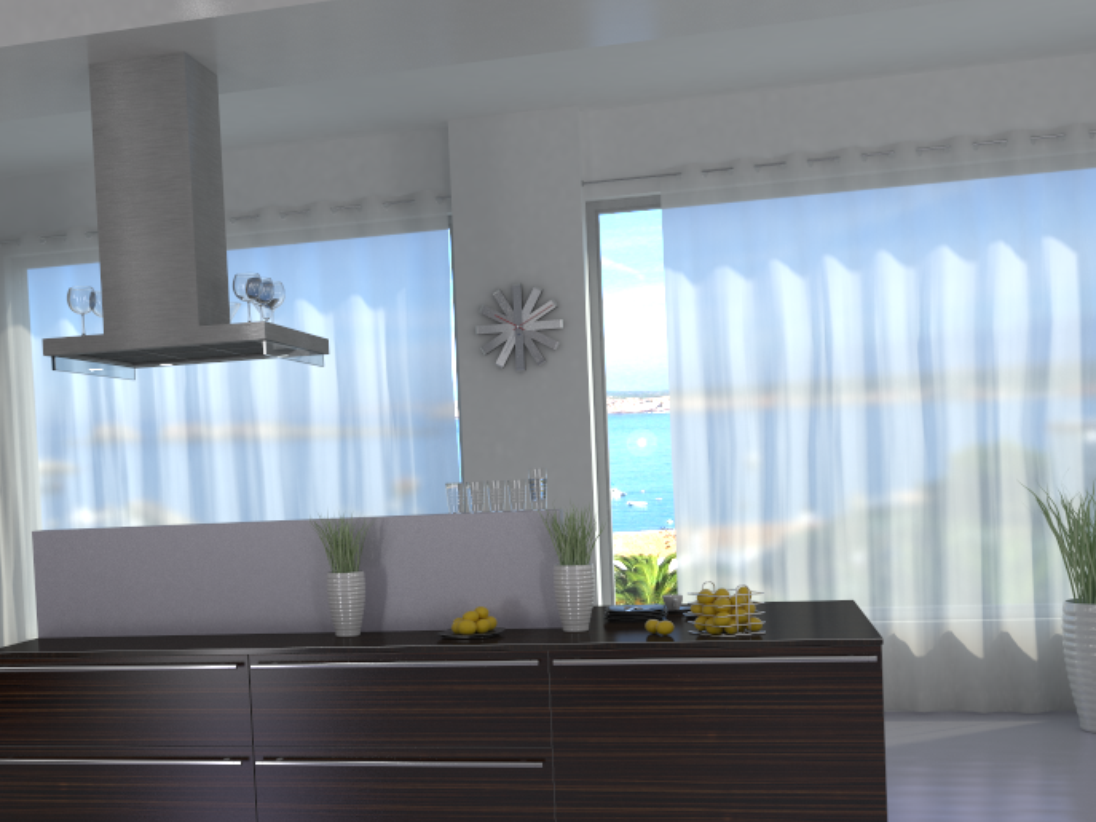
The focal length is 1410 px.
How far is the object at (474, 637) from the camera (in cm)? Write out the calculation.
Edges: (439, 636), (503, 633)
Real size: about 23.8 cm
Apparent size = sqrt((503 - 439)^2 + (636 - 633)^2) = 64 px
Distance = focal length * real size / apparent size = 1410 * 23.8 / 64 = 524.3 cm
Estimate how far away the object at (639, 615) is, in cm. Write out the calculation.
Edges: (604, 617), (666, 613)
Real size: about 24.2 cm
Apparent size = sqrt((666 - 604)^2 + (617 - 613)^2) = 62 px
Distance = focal length * real size / apparent size = 1410 * 24.2 / 62 = 550.4 cm
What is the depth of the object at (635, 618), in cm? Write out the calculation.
Edges: (604, 617), (664, 617)
Real size: about 23.1 cm
Apparent size = 664 - 604 = 60 px
Distance = focal length * real size / apparent size = 1410 * 23.1 / 60 = 542.9 cm
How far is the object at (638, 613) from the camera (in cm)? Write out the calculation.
Edges: (604, 613), (663, 612)
Real size: about 23.0 cm
Apparent size = sqrt((663 - 604)^2 + (613 - 612)^2) = 59 px
Distance = focal length * real size / apparent size = 1410 * 23.0 / 59 = 549.7 cm
